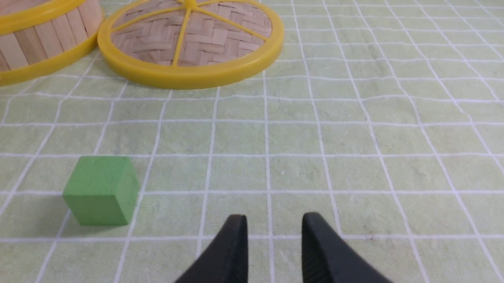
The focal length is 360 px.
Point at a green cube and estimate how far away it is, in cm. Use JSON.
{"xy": [100, 190], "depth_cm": 22.7}
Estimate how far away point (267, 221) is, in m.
0.25
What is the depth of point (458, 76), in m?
0.39
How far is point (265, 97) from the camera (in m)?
0.36
